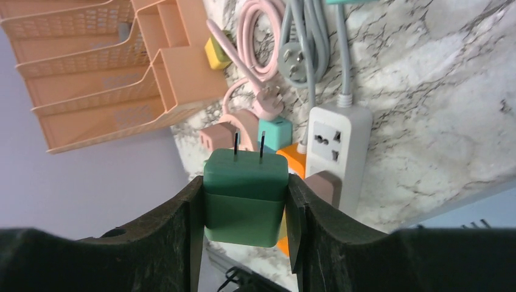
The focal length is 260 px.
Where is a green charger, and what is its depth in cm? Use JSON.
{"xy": [246, 176], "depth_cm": 12.3}
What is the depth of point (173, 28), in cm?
40.6
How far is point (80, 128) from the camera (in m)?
0.571
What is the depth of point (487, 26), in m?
0.157
